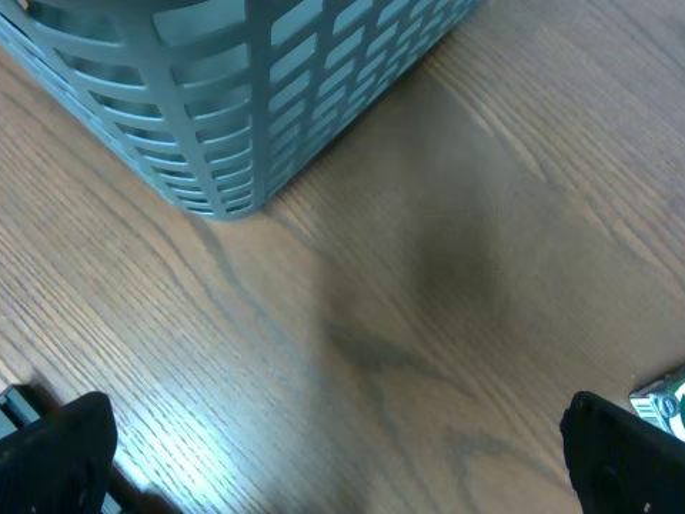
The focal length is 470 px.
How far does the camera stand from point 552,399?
0.344 meters

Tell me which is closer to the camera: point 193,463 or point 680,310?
point 193,463

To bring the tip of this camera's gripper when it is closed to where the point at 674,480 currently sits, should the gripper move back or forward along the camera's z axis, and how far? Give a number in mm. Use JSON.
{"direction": "back", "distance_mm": 29}

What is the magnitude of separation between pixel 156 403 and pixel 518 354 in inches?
10.35

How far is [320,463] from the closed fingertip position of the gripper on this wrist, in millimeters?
242

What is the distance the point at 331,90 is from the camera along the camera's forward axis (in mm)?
259

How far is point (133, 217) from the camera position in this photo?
0.342 metres

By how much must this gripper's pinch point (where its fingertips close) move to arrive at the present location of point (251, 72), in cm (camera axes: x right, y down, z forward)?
(-3.2, -10.3, 7.7)

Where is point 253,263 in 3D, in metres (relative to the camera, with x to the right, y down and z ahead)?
(-0.067, 0.005, 0.344)

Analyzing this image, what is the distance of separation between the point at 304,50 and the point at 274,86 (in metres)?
0.019

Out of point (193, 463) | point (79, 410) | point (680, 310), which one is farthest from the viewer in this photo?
point (680, 310)

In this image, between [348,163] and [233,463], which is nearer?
[233,463]

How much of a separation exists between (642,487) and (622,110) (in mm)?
445

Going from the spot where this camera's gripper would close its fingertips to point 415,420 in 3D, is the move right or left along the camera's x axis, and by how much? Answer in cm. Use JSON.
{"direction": "right", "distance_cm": 5.4}

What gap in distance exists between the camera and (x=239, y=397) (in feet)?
1.042

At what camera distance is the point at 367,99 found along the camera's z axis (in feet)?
1.112

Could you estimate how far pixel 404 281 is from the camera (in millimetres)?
355

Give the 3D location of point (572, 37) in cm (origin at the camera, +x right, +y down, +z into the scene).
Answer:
(21.8, -20.8, 43.9)

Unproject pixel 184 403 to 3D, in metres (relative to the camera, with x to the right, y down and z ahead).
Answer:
(-0.107, 0.099, 0.312)

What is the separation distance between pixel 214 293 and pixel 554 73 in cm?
35.8

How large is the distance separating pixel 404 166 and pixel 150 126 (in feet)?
0.765

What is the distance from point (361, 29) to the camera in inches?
8.61

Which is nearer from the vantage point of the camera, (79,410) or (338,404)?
(79,410)

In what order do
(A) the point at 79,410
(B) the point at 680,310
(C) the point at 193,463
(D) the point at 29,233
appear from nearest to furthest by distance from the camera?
(A) the point at 79,410
(C) the point at 193,463
(D) the point at 29,233
(B) the point at 680,310

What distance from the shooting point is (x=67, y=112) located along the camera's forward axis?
1.161ft

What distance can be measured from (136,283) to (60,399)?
89mm

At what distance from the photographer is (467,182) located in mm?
384
